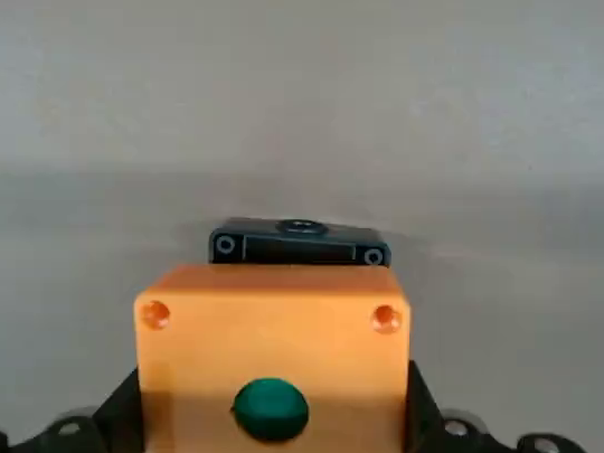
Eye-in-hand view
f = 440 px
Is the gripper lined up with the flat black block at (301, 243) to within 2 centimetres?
no
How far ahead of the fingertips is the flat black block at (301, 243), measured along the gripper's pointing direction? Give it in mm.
about 15 millimetres
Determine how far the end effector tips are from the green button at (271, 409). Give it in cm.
about 3.0 centimetres
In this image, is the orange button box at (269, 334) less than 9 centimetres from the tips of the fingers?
yes
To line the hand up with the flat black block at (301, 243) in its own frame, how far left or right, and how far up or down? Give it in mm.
right 7 millimetres; up 44 millimetres
